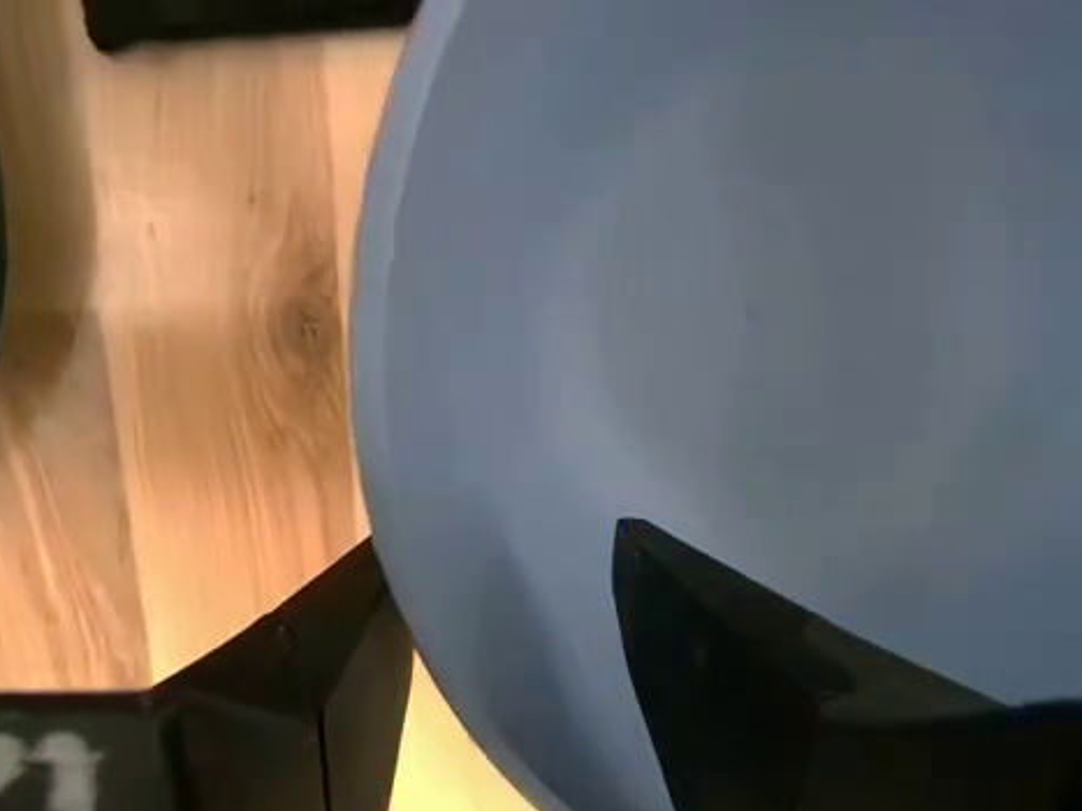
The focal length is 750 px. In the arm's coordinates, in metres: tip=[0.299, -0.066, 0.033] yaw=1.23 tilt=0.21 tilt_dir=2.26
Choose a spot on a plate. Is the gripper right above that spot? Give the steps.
Plate: at (770, 302)
Where the gripper would land: (521, 551)
Offset right in the picture ~ 0.054 m
Offset up in the picture ~ 0.036 m
Picture right, in the arm's axes = (cos(yaw), sin(yaw)) = (cos(1.23), sin(1.23)) = (0.334, 0.942)
Picture up, in the arm's axes = (-sin(yaw), cos(yaw)) = (-0.942, 0.334)
Move = offset right * picture right + offset up * picture up = 0.054 * (0.334, 0.942) + 0.036 * (-0.942, 0.334) = (-0.016, 0.063) m
New position = tip + move = (0.299, -0.066) + (-0.016, 0.063) = (0.283, -0.003) m
Distance to move = sqrt((-0.016)**2 + 0.063**2) = 0.065 m
Lined up (within 0.02 m)? 0.065 >= 0.02, so no
